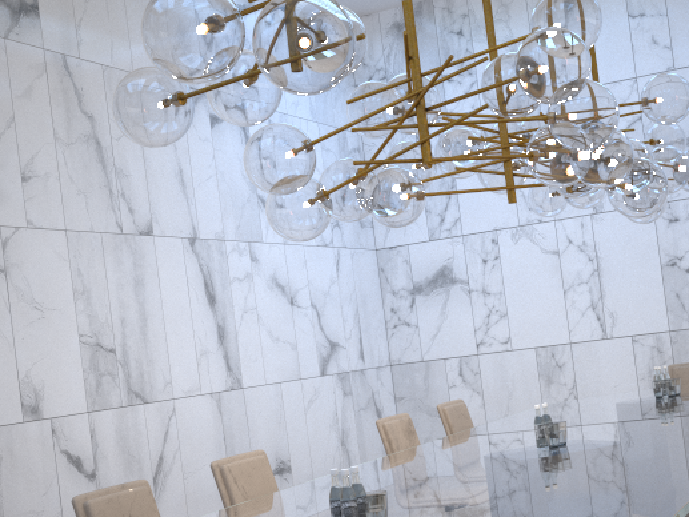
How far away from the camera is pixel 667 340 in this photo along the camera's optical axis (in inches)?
444

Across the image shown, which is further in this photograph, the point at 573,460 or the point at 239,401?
the point at 239,401

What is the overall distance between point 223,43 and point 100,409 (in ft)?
17.7

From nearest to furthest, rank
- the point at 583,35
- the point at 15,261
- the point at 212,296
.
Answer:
the point at 583,35 < the point at 15,261 < the point at 212,296

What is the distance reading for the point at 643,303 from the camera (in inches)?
449

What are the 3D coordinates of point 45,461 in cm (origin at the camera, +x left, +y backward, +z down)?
(191, -767, 131)

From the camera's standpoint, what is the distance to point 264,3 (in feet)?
12.2

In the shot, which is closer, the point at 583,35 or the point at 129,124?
the point at 129,124

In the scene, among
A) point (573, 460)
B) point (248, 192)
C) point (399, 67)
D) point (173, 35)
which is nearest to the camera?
point (173, 35)

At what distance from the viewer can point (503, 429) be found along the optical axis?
7.21m

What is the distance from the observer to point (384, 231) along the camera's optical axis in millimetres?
12653

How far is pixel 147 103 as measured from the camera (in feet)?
13.5

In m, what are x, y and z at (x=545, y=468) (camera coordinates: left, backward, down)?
(-0.84, -4.87, 0.88)

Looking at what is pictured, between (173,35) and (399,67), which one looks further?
(399,67)

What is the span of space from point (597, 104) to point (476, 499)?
1589 millimetres

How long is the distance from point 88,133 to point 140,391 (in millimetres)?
1876

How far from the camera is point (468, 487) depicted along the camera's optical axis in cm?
459

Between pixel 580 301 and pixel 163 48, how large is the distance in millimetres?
8947

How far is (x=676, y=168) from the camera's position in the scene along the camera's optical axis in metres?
6.65

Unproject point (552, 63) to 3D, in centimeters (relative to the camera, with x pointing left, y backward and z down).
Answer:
(-75, -426, -70)

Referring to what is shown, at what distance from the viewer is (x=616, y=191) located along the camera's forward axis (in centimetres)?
538

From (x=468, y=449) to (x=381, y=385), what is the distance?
6146mm

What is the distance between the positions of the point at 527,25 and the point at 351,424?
4380mm
